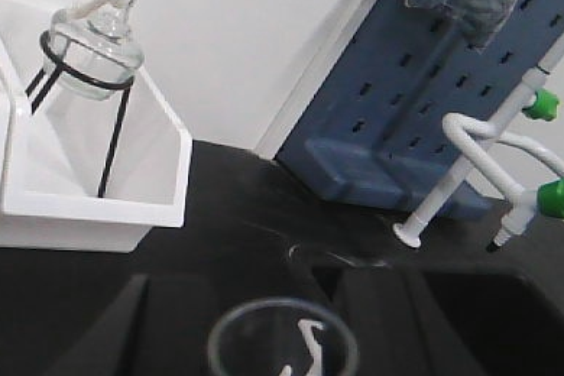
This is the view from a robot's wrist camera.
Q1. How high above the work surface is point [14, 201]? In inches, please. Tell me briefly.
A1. Its height is 2.5 in.

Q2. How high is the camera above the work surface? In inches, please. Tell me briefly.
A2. It's 14.3 in up.

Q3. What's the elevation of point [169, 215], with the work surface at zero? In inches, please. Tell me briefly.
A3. It's 2.4 in up.

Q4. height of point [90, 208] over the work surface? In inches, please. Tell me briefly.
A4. Its height is 2.4 in.

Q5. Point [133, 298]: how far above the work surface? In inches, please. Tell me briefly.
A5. It's 11.6 in up.

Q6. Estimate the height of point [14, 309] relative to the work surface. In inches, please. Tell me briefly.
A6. It's 0.0 in up.

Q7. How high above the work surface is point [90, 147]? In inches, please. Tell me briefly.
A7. It's 1.2 in up.

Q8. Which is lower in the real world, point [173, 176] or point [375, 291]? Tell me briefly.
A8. Point [173, 176] is lower.

